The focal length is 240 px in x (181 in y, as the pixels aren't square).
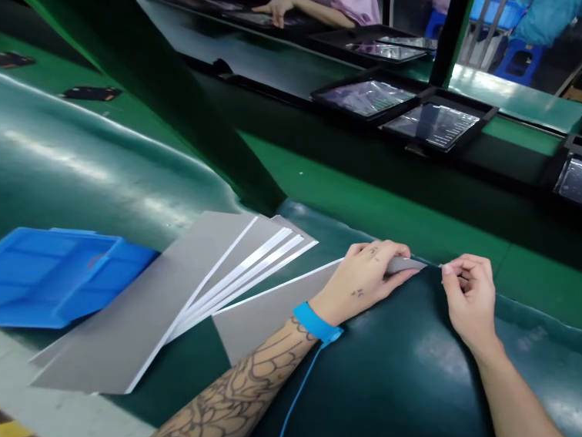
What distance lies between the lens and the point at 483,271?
0.836ft

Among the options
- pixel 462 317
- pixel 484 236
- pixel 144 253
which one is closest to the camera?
pixel 462 317

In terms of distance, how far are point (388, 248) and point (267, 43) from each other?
3.343ft

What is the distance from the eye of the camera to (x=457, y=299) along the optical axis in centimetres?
25.4

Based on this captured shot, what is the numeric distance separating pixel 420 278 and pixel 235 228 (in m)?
0.314

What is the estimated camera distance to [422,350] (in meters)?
0.301

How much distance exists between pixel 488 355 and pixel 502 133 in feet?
2.227

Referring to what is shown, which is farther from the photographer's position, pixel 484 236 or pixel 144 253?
pixel 144 253

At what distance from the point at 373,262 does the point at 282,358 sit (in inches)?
6.25

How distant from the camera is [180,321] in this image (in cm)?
42.2

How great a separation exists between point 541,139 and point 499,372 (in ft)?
2.355

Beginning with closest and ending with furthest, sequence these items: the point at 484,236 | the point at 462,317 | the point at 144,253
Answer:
the point at 462,317, the point at 484,236, the point at 144,253

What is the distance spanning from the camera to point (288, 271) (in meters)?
0.426

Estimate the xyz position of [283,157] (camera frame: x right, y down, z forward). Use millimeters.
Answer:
(-15, -170, 579)

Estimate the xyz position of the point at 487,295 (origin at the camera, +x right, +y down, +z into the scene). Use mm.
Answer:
(225, 134, 236)

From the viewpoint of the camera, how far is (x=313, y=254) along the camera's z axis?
0.430m

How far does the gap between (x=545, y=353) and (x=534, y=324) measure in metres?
0.051

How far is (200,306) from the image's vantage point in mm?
427

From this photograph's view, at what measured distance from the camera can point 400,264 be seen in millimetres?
319

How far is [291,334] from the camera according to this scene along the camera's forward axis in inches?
12.14

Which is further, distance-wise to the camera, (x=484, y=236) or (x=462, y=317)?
(x=484, y=236)

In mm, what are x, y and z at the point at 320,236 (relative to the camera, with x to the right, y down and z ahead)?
(45, 40, 440)
